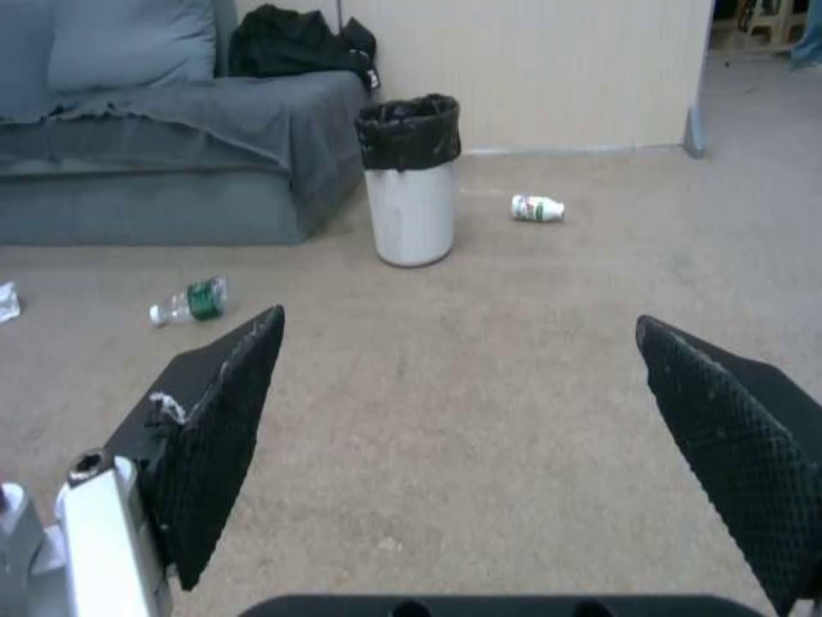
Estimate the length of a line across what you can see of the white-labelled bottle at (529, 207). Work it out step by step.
Actual span ≈ 14.2 cm
Edges: (510, 206), (564, 211)
Span in pixels = √((564 - 510)² + (211 - 206)²) = 54 px
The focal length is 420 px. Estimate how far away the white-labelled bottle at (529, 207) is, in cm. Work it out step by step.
Distance from the camera = focal length × actual span / span in pixels = 420 × 14.2 / 54 = 110.4 cm
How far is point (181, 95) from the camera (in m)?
1.13
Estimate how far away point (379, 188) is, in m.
0.96
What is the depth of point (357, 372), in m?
0.75
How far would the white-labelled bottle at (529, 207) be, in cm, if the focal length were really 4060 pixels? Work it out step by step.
Distance from the camera = focal length × actual span / span in pixels = 4060 × 14.2 / 54 = 1067.6 cm
